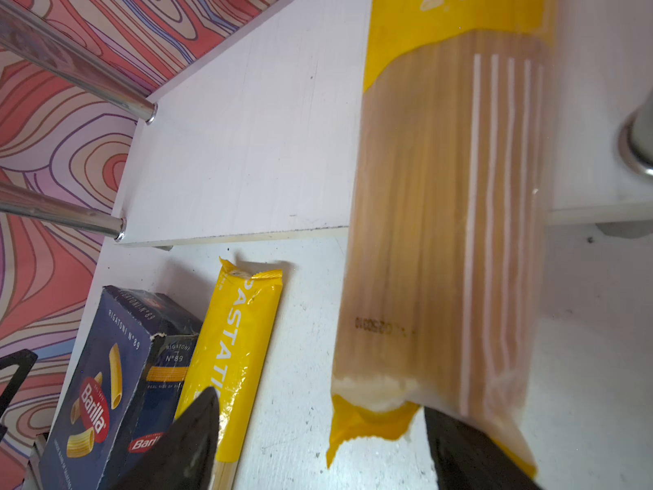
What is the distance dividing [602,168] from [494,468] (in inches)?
3.89

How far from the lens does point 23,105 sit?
1.683ft

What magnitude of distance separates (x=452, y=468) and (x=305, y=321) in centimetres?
16.3

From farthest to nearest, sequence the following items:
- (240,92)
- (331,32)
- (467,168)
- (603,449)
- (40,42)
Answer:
(40,42) → (240,92) → (331,32) → (603,449) → (467,168)

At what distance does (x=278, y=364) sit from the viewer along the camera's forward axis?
23.6cm

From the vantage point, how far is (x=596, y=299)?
0.14 m

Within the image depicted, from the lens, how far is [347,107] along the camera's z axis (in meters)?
0.17

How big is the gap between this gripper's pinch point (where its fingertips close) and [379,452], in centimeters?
11.8

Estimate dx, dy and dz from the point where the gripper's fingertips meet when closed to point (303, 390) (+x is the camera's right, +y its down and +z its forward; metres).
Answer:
(-0.014, 0.058, 0.123)

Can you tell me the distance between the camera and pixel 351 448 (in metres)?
0.19

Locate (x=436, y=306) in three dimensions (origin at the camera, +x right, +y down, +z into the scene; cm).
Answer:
(3.1, 1.6, 8.0)

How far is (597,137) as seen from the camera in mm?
101

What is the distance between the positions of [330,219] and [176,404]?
0.24 m

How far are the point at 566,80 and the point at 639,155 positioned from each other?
0.04m

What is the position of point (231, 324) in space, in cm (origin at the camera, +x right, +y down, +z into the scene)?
(-8.4, 6.6, 23.8)

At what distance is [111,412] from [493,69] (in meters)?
0.36

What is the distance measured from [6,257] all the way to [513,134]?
788mm

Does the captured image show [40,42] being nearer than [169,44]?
Yes

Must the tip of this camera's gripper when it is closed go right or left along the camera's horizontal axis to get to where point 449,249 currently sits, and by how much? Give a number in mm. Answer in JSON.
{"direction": "right", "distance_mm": 41}

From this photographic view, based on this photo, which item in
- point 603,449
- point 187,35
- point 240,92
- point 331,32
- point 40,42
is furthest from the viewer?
point 187,35

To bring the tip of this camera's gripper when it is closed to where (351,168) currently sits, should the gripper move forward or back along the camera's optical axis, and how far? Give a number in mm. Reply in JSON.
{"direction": "forward", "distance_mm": 65}

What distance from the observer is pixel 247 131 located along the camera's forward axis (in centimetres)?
23.1

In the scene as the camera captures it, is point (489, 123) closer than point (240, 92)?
Yes

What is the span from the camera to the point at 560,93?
11.0cm

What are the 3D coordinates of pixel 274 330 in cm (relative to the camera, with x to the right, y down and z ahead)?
(-4.8, 7.3, 24.8)

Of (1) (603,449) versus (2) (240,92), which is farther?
(2) (240,92)

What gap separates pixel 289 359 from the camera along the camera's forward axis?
23.2 centimetres
